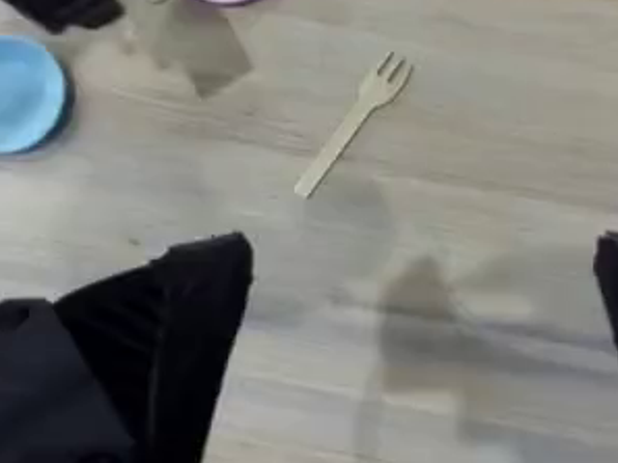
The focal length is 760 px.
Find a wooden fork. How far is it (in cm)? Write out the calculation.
Location: (384, 82)
Endpoints: (297, 182), (405, 59)
Size in the image = sqrt((405 - 297)**2 + (182 - 59)**2) = 164 px
Real size ~ 10.7 cm
Depth = focal length * real size / size in the image = 760 * 10.7 / 164 = 49.6 cm
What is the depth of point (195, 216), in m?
0.494
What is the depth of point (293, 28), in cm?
50.5
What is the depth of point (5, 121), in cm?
49.9
